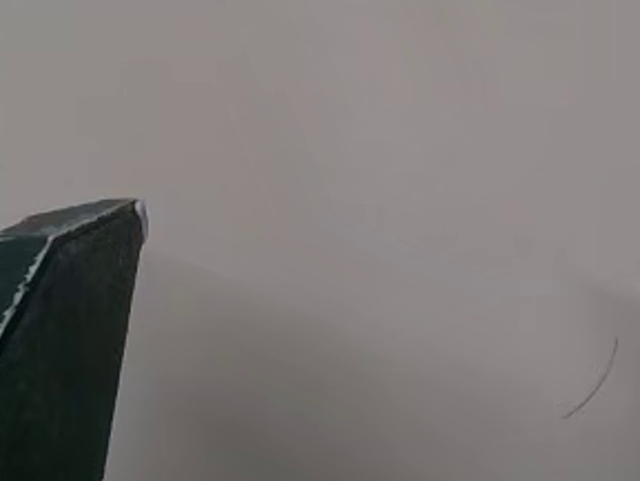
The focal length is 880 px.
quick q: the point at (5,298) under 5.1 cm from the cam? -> no
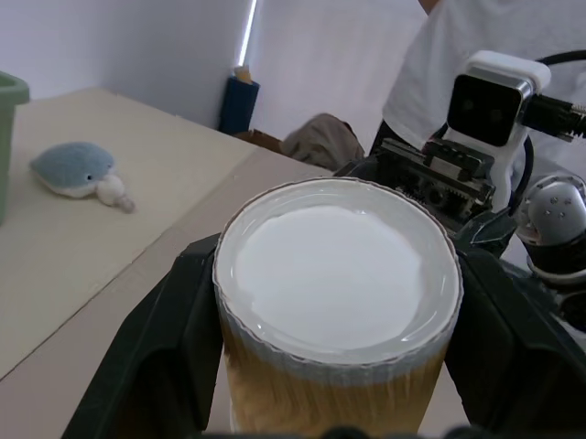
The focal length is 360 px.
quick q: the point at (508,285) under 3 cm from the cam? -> no
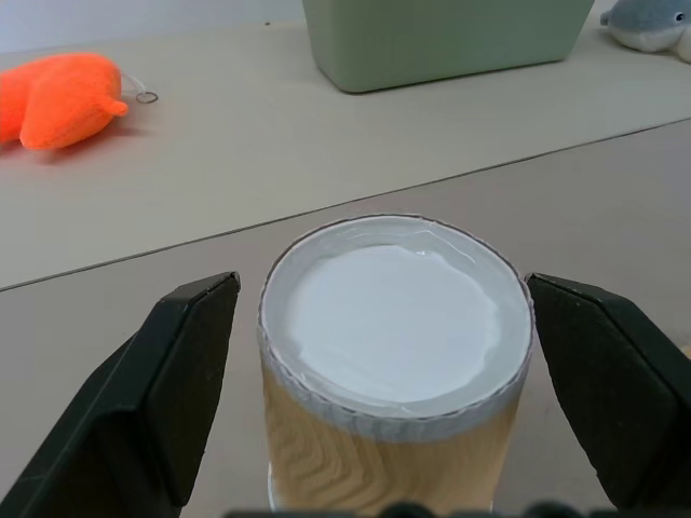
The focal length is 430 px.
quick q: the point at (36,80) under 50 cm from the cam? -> yes
